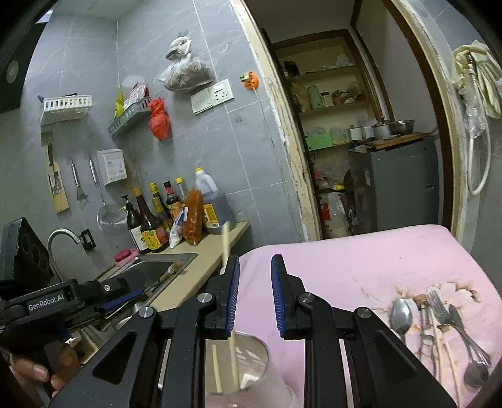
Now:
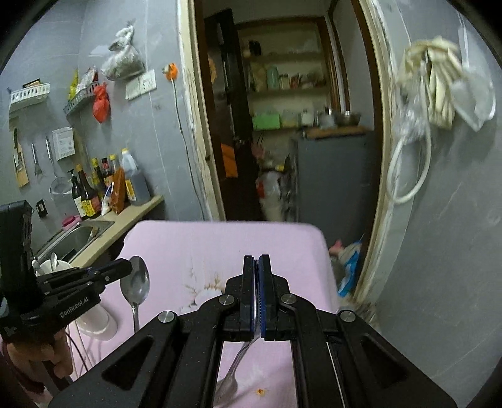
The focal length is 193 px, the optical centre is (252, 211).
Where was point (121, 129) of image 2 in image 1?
[188, 147]
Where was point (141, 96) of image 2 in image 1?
[213, 108]
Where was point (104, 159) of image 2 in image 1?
[167, 183]
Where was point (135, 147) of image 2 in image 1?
[209, 168]
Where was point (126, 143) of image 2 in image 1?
[196, 163]
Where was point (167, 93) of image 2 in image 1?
[247, 103]
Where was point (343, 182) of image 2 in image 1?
[413, 189]
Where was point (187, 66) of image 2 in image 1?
[267, 75]
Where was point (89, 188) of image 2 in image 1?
[151, 217]
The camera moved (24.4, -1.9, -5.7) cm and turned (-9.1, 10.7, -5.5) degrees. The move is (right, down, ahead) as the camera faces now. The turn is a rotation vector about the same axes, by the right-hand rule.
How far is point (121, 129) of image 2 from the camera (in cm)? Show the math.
In image 1: (188, 147)
Lens distortion: too large to triangulate
Depth: about 66.4 cm
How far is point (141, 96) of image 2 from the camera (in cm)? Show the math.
In image 1: (213, 108)
Lens distortion: too large to triangulate
Depth: about 58.3 cm
